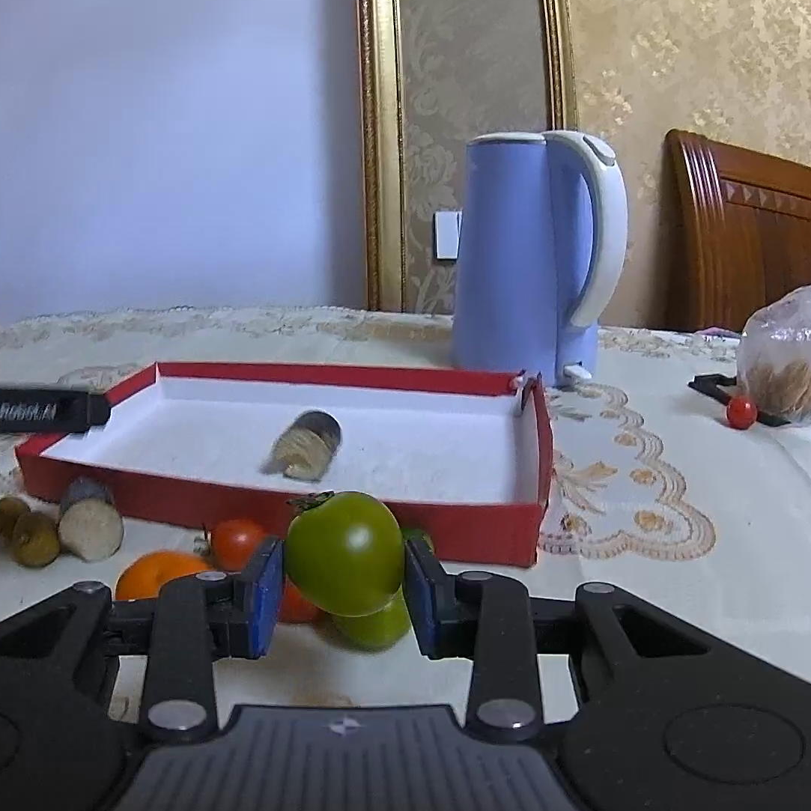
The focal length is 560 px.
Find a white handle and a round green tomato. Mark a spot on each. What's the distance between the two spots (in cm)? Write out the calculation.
White handle: at (609, 229), depth ≈ 38.9 cm
Round green tomato: at (346, 552), depth ≈ 13.1 cm
Difference across the image ≈ 27.6 cm
Depth difference = 38.9 - 13.1 = 25.8 cm
Total distance = sqrt(difference across the image^2 + depth difference^2) = sqrt(27.6^2 + 25.8^2) = 37.8 cm
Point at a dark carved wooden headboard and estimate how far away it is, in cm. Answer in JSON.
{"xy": [799, 232], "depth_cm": 87.6}
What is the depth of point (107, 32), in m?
0.941
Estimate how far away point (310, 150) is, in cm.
103.6
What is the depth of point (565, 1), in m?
0.800
